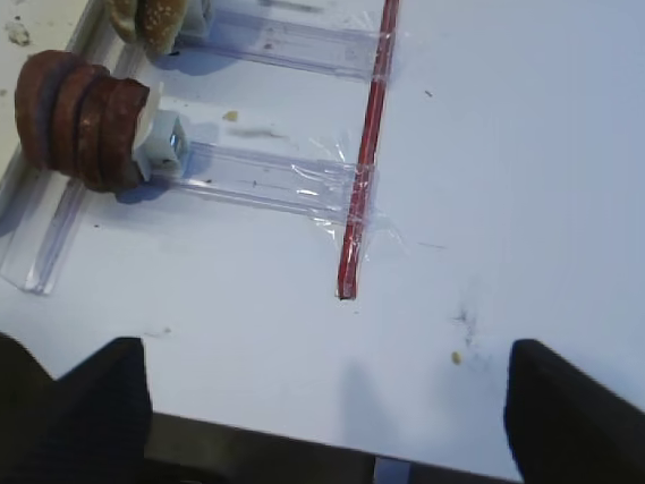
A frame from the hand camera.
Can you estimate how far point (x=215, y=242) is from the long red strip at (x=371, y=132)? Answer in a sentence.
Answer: The long red strip at (x=371, y=132) and point (x=215, y=242) are 12.3 cm apart.
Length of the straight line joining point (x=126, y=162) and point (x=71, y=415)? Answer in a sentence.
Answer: The direct distance between point (x=126, y=162) and point (x=71, y=415) works out to 22.6 cm.
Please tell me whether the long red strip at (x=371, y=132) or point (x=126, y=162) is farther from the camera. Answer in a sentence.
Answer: Of the long red strip at (x=371, y=132) and point (x=126, y=162), the camera is farther from the long red strip at (x=371, y=132).
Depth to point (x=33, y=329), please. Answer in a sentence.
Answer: In this image, the depth of point (x=33, y=329) is roughly 29.7 cm.
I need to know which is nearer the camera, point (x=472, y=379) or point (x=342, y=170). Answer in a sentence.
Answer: Between point (x=472, y=379) and point (x=342, y=170), the one that comes first in depth is point (x=472, y=379).
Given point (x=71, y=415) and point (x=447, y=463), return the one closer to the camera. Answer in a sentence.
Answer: Comparing how far point (x=71, y=415) and point (x=447, y=463) are from the camera, the nearer is point (x=71, y=415).
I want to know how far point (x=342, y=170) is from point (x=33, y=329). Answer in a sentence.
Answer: In the real scene, point (x=342, y=170) and point (x=33, y=329) are separated by 19.4 cm, point to point.
